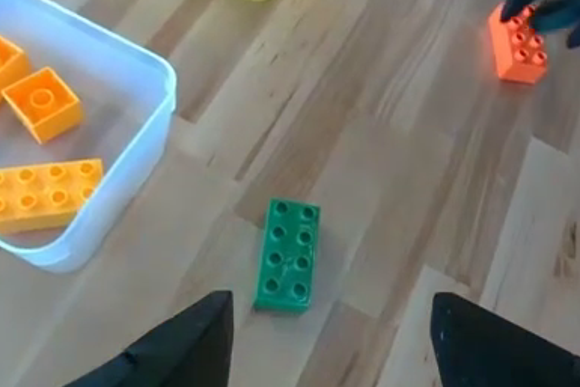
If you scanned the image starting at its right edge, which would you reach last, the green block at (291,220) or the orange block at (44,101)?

The orange block

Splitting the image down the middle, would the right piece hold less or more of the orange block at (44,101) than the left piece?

Less

